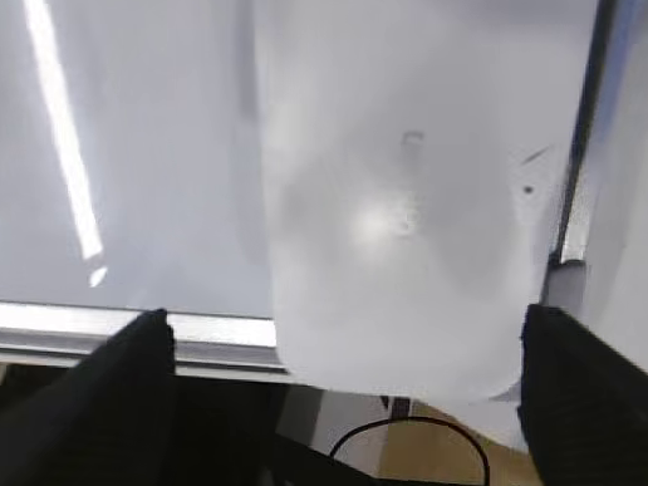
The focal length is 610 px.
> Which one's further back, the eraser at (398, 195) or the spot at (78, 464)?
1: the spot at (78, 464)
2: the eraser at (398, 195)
2
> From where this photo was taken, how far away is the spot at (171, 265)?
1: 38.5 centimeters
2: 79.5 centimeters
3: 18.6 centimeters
3
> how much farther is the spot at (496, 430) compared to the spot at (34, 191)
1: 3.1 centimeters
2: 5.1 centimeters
1
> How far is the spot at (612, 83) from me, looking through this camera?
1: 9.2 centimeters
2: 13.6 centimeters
2
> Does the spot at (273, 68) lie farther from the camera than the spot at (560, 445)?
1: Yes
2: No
1
